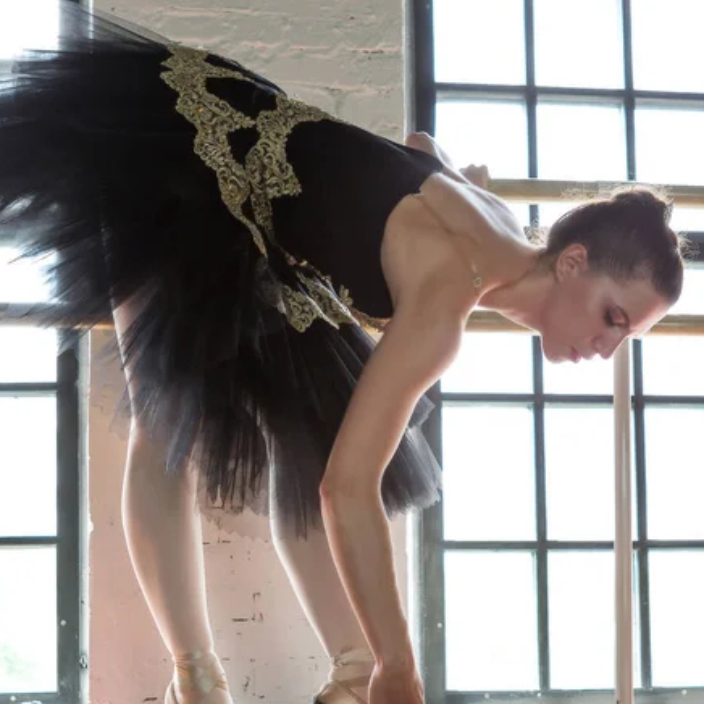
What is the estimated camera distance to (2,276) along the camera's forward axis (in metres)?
1.53

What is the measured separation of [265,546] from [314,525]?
1.94ft

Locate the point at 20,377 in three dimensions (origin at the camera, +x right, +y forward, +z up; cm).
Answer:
(-72, 247, -5)

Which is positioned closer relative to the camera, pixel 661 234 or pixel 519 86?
pixel 661 234

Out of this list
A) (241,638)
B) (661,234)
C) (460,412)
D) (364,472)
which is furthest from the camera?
(460,412)

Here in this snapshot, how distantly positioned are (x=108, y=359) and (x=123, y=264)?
17 centimetres

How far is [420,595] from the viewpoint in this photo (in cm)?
247

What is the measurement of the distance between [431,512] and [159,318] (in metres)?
1.21

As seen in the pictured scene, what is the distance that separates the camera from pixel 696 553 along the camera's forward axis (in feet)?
8.54

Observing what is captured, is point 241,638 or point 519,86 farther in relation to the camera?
point 519,86

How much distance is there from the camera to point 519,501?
8.53 ft

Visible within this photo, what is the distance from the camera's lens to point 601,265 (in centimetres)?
139

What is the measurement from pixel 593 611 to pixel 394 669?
155 centimetres

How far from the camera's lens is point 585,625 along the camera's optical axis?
2.58 metres

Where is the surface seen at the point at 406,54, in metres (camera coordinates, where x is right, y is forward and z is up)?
(0.12, 2.63, 0.68)

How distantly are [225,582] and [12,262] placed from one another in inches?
33.0

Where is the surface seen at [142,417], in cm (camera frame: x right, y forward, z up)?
(-27, 147, -8)

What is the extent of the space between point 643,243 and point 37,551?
1550 mm

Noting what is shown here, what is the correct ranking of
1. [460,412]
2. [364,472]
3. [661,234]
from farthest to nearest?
[460,412] > [661,234] > [364,472]

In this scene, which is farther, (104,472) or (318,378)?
(104,472)

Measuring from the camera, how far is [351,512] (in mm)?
1161

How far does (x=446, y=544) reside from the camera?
2.52 metres

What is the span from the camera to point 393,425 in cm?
119
